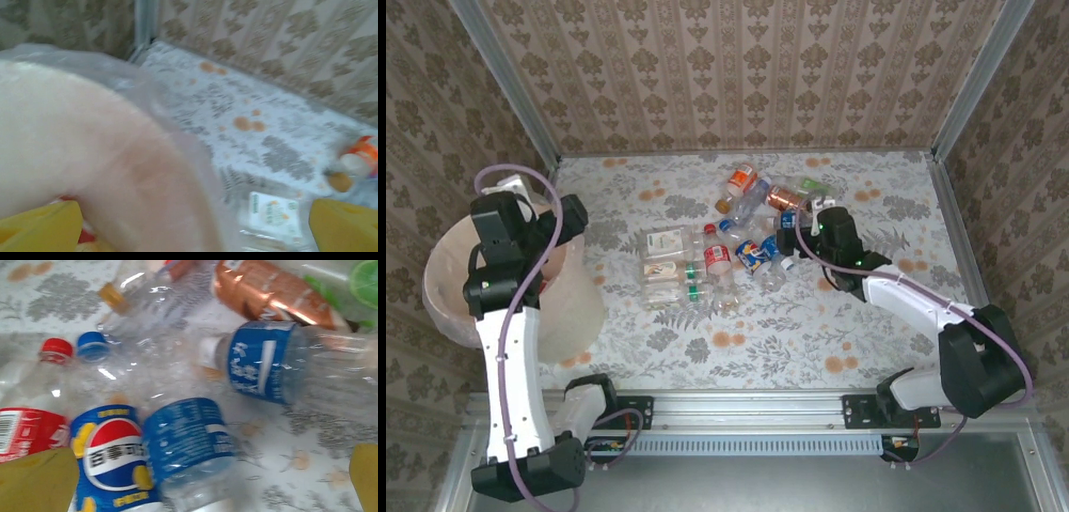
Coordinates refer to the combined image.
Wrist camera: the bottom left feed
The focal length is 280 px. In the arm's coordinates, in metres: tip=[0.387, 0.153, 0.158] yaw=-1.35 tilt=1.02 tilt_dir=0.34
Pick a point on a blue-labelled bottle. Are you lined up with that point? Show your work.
Blue-labelled bottle: pixel (187, 445)
Spot straight below the gripper: (250, 497)
Gap right in the image ≈ -0.032 m
Gap up in the image ≈ 0.027 m
Image right, in the arm's axes = (cos(yaw), sin(yaw)) = (cos(-1.35), sin(-1.35)) = (0.219, -0.976)
Image up, in the arm's axes = (-sin(yaw), cos(yaw)) = (0.976, 0.219)
Move = gap right × image right + gap up × image up = -0.032 × (0.219, -0.976) + 0.027 × (0.976, 0.219) = (0.019, 0.037) m
Target = tip + move = (0.387, 0.153) + (0.019, 0.037) = (0.406, 0.190) m
Distance to move = √(0.019² + 0.037²) = 0.042 m
Lined up (within 0.02 m)? 0.042 ≥ 0.02, so no
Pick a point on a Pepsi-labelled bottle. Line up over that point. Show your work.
Pepsi-labelled bottle: pixel (114, 463)
Spot straight below the gripper: (250, 497)
Gap right in the image ≈ -0.086 m
Gap up in the image ≈ 0.019 m
Image right, in the arm's axes = (cos(yaw), sin(yaw)) = (cos(-1.35), sin(-1.35)) = (0.219, -0.976)
Image up, in the arm's axes = (-sin(yaw), cos(yaw)) = (0.976, 0.219)
Move = gap right × image right + gap up × image up = -0.086 × (0.219, -0.976) + 0.019 × (0.976, 0.219) = (0.000, 0.088) m
Target = tip + move = (0.387, 0.153) + (0.000, 0.088) = (0.387, 0.241) m
Distance to move = √(0.000² + 0.088²) = 0.088 m
Lined up already (within 0.02 m)? 0.088 ≥ 0.02, so no
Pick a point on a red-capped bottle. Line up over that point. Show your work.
Red-capped bottle: pixel (25, 410)
Spot straight below the gripper: (250, 497)
Gap right in the image ≈ -0.171 m
Gap up in the image ≈ 0.063 m
Image right, in the arm's axes = (cos(yaw), sin(yaw)) = (cos(-1.35), sin(-1.35)) = (0.219, -0.976)
Image up, in the arm's axes = (-sin(yaw), cos(yaw)) = (0.976, 0.219)
Move = gap right × image right + gap up × image up = -0.171 × (0.219, -0.976) + 0.063 × (0.976, 0.219) = (0.024, 0.181) m
Target = tip + move = (0.387, 0.153) + (0.024, 0.181) = (0.411, 0.334) m
Distance to move = √(0.024² + 0.181²) = 0.183 m
Lined up already (within 0.02 m)? 0.183 ≥ 0.02, so no
